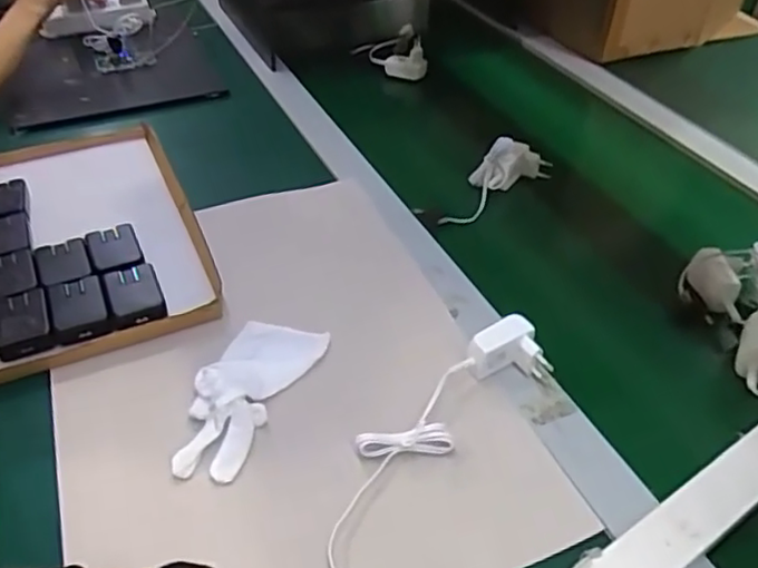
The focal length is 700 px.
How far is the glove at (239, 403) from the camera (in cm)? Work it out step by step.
Endpoints: (288, 327), (178, 479)
Physical size ≈ 15.6 cm
Size in pixels = √((288 − 178)² + (479 − 327)²) = 188 px
Distance from the camera = focal length × physical size ÷ size in pixels = 700 × 15.6 ÷ 188 = 58.1 cm
